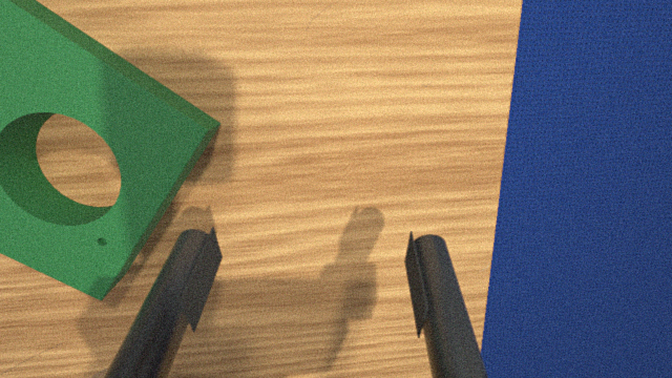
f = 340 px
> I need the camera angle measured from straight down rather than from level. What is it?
19°
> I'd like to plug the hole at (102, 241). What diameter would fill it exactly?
0.004 m
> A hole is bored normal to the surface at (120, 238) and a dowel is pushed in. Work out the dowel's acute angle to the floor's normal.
0°
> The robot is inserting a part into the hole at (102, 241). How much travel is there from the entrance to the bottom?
0.003 m
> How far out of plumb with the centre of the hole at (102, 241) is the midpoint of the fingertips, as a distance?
0.095 m
